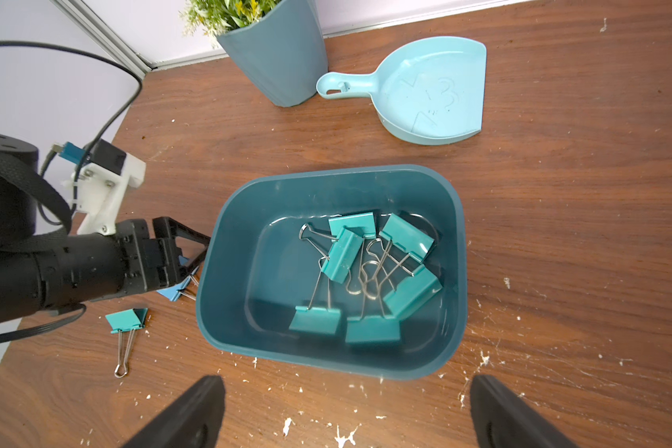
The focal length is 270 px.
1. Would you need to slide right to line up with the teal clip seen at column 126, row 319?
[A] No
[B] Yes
A
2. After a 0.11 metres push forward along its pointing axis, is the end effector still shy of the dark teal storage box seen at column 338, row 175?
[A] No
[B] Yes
B
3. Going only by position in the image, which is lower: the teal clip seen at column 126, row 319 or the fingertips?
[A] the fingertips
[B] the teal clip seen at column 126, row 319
A
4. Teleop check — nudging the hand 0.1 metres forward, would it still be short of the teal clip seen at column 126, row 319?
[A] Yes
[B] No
A
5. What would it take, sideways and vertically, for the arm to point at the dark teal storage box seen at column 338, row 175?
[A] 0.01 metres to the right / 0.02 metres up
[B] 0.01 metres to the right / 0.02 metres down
A
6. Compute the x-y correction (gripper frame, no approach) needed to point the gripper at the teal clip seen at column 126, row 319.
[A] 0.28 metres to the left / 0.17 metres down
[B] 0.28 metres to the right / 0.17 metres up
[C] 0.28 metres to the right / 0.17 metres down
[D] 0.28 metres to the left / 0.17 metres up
A
